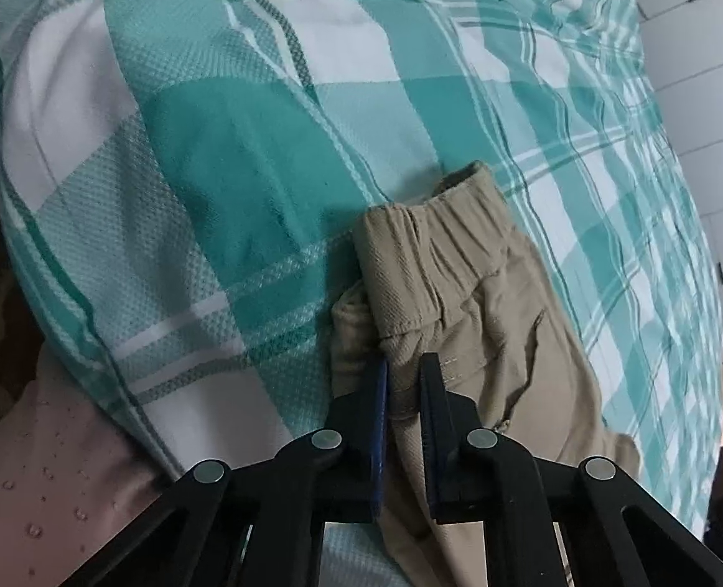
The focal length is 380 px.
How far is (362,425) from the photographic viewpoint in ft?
0.290

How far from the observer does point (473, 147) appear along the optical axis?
0.808 feet

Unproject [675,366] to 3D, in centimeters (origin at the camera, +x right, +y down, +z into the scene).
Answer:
(55.2, 14.4, 51.3)

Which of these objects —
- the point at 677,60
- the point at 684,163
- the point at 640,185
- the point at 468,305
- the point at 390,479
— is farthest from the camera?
the point at 684,163

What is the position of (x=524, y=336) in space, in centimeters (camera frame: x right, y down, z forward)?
(8.7, 2.4, 19.5)

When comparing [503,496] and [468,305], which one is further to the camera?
[468,305]

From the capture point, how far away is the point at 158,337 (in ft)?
0.434

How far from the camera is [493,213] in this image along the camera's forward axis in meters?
0.198

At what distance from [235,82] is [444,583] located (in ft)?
0.760

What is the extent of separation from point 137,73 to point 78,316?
0.332ft

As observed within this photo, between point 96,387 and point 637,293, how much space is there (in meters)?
0.566

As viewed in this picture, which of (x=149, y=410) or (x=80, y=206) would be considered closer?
(x=80, y=206)

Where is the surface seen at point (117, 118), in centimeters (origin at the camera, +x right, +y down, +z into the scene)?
(-8.9, -6.0, 10.8)

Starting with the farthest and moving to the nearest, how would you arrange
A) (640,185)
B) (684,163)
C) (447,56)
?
1. (684,163)
2. (640,185)
3. (447,56)

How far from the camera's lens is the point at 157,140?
0.361 feet

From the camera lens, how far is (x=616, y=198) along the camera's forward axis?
425mm

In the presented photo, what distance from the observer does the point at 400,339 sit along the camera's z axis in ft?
0.431

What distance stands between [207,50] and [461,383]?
17.7cm

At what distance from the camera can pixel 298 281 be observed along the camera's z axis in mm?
131

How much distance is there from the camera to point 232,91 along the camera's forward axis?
12.7cm

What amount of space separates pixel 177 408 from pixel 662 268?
753mm

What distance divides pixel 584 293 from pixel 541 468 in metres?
0.314
